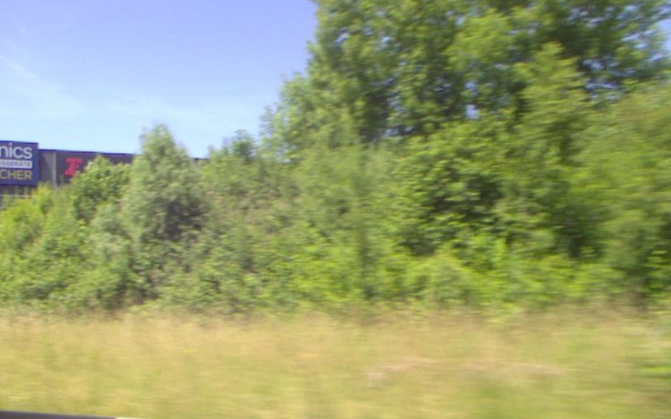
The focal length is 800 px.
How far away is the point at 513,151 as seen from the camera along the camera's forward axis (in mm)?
21454

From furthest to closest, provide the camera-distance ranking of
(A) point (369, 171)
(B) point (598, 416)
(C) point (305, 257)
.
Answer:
(A) point (369, 171) > (C) point (305, 257) > (B) point (598, 416)

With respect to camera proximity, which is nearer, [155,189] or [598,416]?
[598,416]

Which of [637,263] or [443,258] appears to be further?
[443,258]

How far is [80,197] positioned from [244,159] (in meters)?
7.66

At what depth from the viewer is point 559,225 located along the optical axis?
798 inches

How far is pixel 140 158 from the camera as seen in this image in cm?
2872

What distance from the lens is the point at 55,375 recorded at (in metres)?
11.5

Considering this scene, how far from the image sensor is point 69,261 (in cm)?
2877

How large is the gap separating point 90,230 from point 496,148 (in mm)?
15664

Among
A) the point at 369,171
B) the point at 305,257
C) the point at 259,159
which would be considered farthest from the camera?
the point at 259,159

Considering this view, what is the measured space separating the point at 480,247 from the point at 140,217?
38.8 ft

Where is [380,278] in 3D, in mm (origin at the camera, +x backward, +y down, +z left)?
(-19836, 1619, -1047)

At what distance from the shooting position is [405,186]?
2217cm

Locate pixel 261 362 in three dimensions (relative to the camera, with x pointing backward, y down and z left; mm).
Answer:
(-9850, 1818, 920)

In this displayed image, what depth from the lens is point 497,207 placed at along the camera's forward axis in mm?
21291

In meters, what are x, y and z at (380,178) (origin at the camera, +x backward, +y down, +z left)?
(-24.26, -0.84, -1.23)

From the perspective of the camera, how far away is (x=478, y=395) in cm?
823

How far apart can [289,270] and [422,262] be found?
4.58 m

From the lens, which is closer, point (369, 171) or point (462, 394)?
point (462, 394)

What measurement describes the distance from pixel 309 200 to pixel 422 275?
5.77 m

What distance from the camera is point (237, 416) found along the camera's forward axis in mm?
9300

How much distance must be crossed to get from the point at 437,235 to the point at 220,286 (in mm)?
6904
